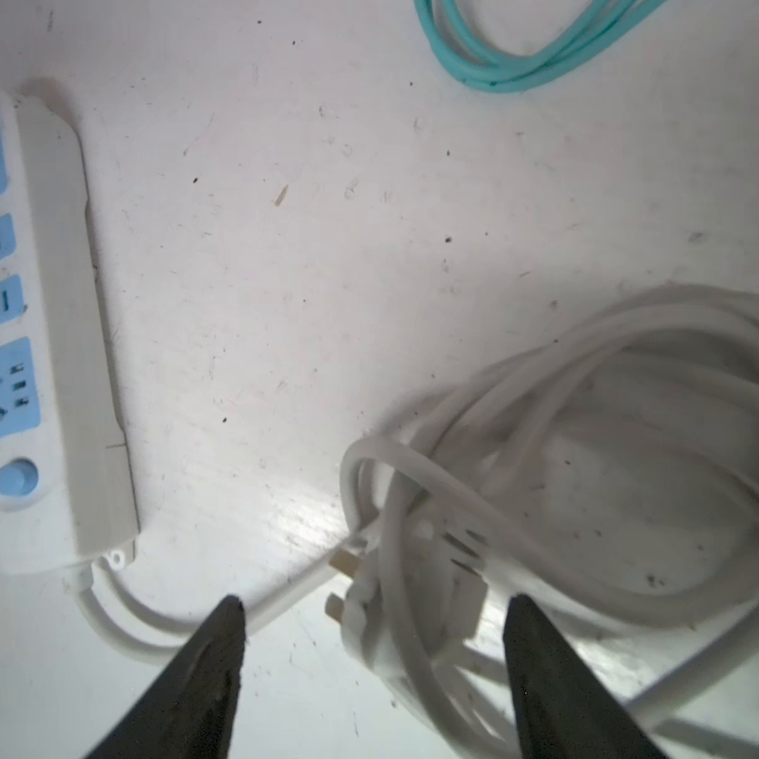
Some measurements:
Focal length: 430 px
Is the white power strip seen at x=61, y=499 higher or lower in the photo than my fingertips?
higher
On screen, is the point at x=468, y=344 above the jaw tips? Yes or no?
yes
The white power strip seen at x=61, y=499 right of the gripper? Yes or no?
no
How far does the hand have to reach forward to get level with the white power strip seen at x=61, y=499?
about 6.9 centimeters
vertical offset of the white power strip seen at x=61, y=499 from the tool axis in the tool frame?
down: 3.0 centimeters
